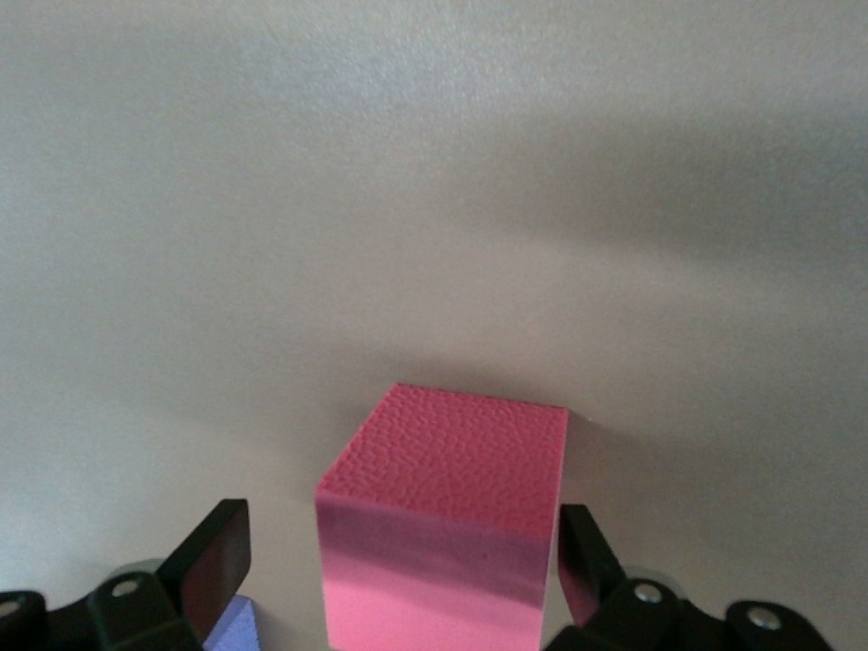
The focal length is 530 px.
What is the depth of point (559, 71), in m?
0.135
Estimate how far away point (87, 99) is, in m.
0.175
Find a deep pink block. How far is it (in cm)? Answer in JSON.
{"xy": [438, 498], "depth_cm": 12.6}
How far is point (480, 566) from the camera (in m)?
0.123
